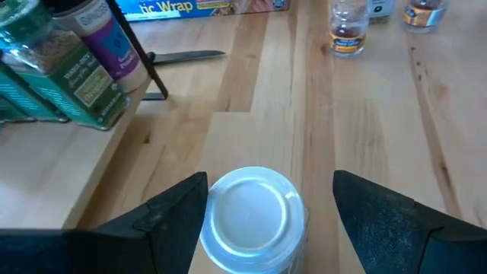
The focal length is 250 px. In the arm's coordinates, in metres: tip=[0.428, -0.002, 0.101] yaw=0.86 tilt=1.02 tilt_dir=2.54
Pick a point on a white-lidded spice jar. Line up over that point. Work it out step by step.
White-lidded spice jar: pixel (251, 217)
Spot straight below the gripper: (267, 182)
Offset right in the image ≈ -0.008 m
Offset up in the image ≈ -0.017 m
Image right, in the arm's axes = (cos(yaw), sin(yaw)) = (cos(0.86), sin(0.86)) = (0.652, 0.758)
Image up, in the arm's axes = (-sin(yaw), cos(yaw)) = (-0.758, 0.652)
Move = offset right * image right + offset up * image up = -0.008 * (0.652, 0.758) + (-0.017) * (-0.758, 0.652) = (0.008, -0.017) m
New position = tip + move = (0.428, -0.002) + (0.008, -0.017) = (0.436, -0.019) m
Distance to move = sqrt(0.008^2 + (-0.017)^2) = 0.019 m
Lined up before the move (within 0.02 m)? 0.019 < 0.02, so yes
